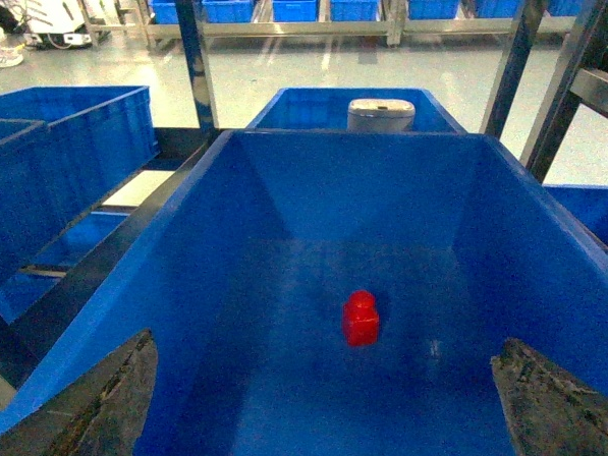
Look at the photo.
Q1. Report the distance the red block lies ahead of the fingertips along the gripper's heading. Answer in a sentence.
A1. To be level with the red block, the gripper must still advance 0.259 meters.

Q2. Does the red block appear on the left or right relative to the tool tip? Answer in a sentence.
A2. Compared with the jaws, the red block is off to the right.

